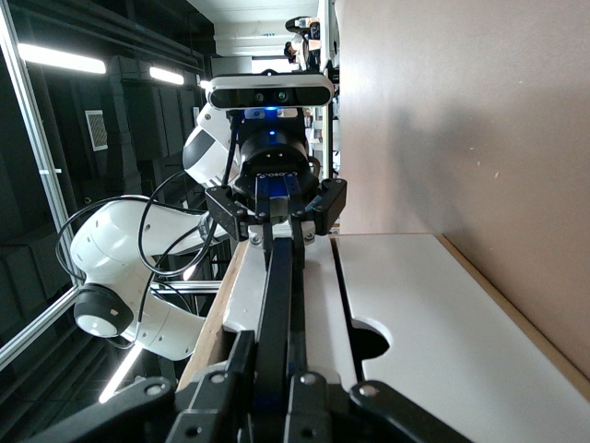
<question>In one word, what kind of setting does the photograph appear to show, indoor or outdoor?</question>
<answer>Indoor</answer>
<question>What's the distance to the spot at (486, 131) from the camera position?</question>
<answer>About 26.9cm</answer>
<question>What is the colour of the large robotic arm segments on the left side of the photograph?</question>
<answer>White with dark grey parts</answer>
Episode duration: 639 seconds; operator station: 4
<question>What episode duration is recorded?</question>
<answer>The recorded episode duration is 639 seconds.</answer>
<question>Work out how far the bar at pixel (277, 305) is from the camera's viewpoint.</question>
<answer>About 17.8cm</answer>
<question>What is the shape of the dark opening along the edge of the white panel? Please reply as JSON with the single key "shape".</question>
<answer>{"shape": "semicircle"}</answer>
